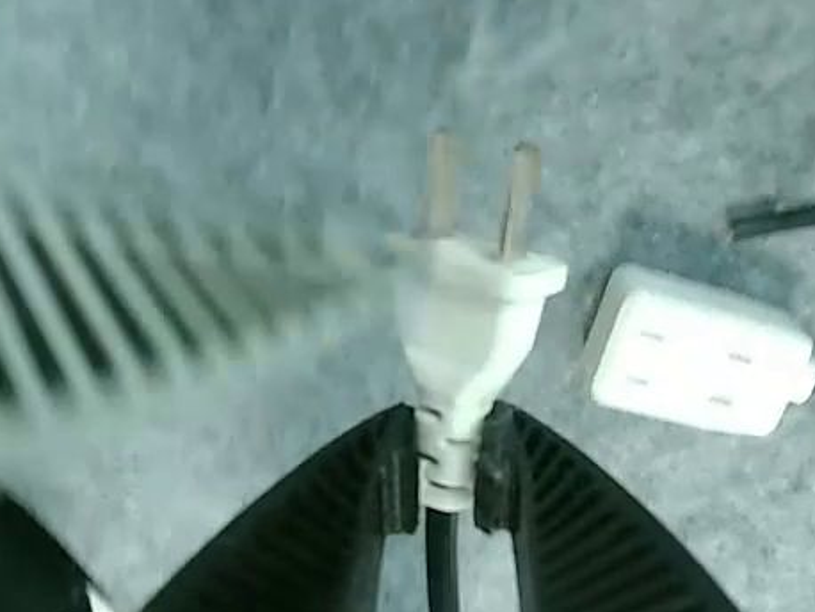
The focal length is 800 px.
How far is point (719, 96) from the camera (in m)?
0.181
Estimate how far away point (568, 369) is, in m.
0.210
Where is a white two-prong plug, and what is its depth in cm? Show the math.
Pixel: (474, 296)
Endpoints: (397, 315), (534, 335)
Span in pixels = sqrt((534 - 397)^2 + (335 - 315)^2) = 138 px
True span: about 2.3 cm
Depth = focal length * true span / span in pixels = 800 * 2.3 / 138 = 13.3 cm
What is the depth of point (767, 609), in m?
0.243
